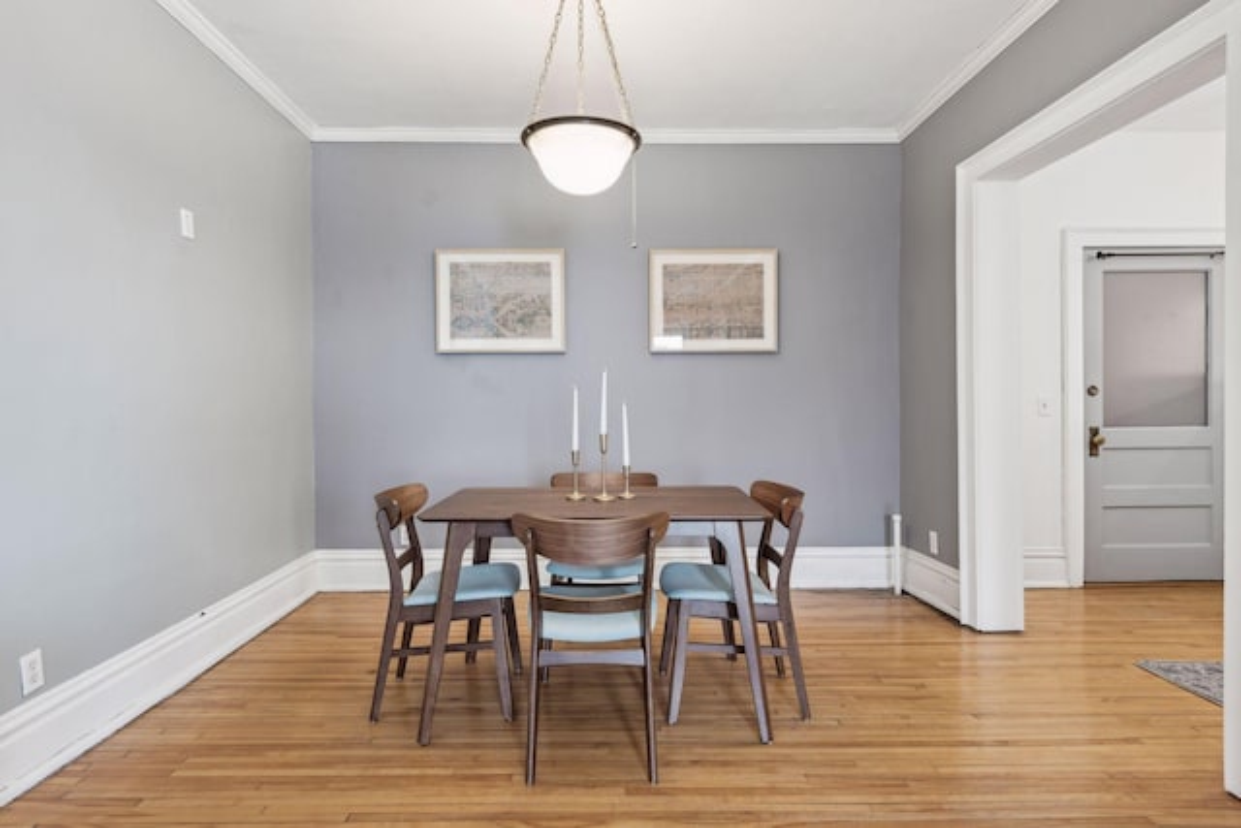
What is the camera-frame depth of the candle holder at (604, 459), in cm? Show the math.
Edge pixels: (604, 432), (604, 502)
Physical size across the view ≈ 28.4 cm
Size in pixels = 502 − 432 = 70 px
Focal length ≈ 660 px
Depth = focal length × physical size ÷ size in pixels = 660 × 28.4 ÷ 70 = 267.8 cm
